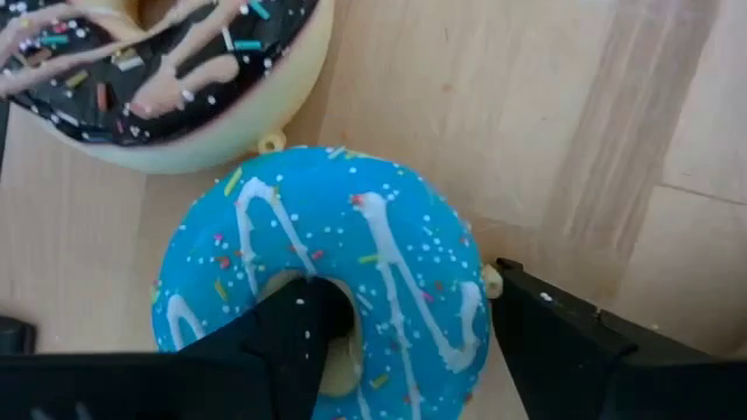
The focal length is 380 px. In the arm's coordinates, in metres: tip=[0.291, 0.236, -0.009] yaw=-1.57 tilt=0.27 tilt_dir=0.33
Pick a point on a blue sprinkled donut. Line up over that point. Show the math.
Blue sprinkled donut: pixel (327, 268)
Going straight down, the gripper lands at: (411, 274)
Error right in the picture: about -0.018 m
Error up in the picture: about 0.009 m
Picture right, in the arm's axes = (cos(yaw), sin(yaw)) = (cos(-1.57), sin(-1.57)) = (0.001, -1.000)
Picture up, in the arm's axes = (-sin(yaw), cos(yaw)) = (1.000, 0.001)
Move = error right * picture right + error up * picture up = -0.018 * (0.001, -1.000) + 0.009 * (1.000, 0.001) = (0.009, 0.018) m
Target = tip + move = (0.291, 0.236) + (0.009, 0.018) = (0.300, 0.254) m
Length of the move = sqrt(0.009^2 + 0.018^2) = 0.02012 m
Lined up already (within 0.02 m)? 0.02012 >= 0.02, so no
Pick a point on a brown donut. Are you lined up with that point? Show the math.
Brown donut: pixel (153, 70)
Going straight down, the gripper lands at: (411, 274)
Error right in the picture: about -0.054 m
Error up in the picture: about 0.051 m
Picture right, in the arm's axes = (cos(yaw), sin(yaw)) = (cos(-1.57), sin(-1.57)) = (0.001, -1.000)
Picture up, in the arm's axes = (-sin(yaw), cos(yaw)) = (1.000, 0.001)
Move = error right * picture right + error up * picture up = -0.054 * (0.001, -1.000) + 0.051 * (1.000, 0.001) = (0.051, 0.054) m
Target = tip + move = (0.291, 0.236) + (0.051, 0.054) = (0.342, 0.290) m
Length of the move = sqrt(0.051^2 + 0.054^2) = 0.074 m
Lined up (within 0.02 m)? 0.074 >= 0.02, so no
